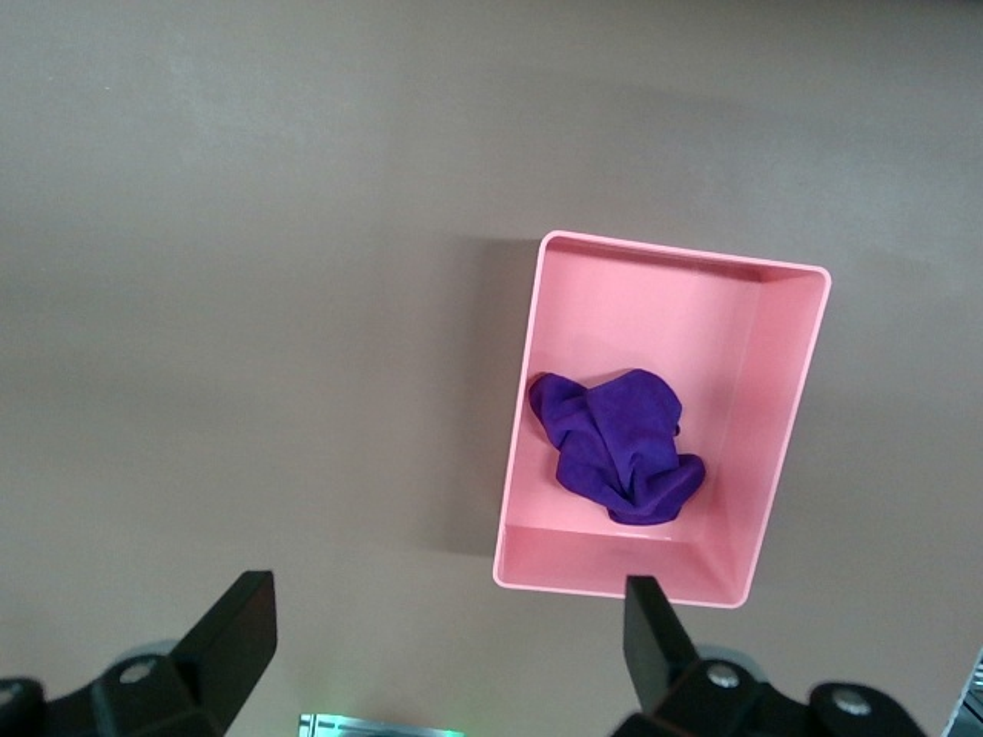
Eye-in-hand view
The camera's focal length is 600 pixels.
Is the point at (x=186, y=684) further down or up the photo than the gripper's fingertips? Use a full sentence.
The point at (x=186, y=684) is further down in the photo.
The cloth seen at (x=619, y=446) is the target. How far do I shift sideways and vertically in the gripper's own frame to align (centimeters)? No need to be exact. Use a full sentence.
Aligning the claw with the cloth seen at (x=619, y=446) in the end effector's frame takes 13 cm to the right and 6 cm down.
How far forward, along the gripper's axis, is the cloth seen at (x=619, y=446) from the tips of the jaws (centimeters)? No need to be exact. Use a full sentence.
Moving straight along its axis, the tool tip reaches the level of the cloth seen at (x=619, y=446) after 40 cm.
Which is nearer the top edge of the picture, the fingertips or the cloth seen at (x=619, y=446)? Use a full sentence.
The cloth seen at (x=619, y=446) is closer to the top edge than the fingertips.
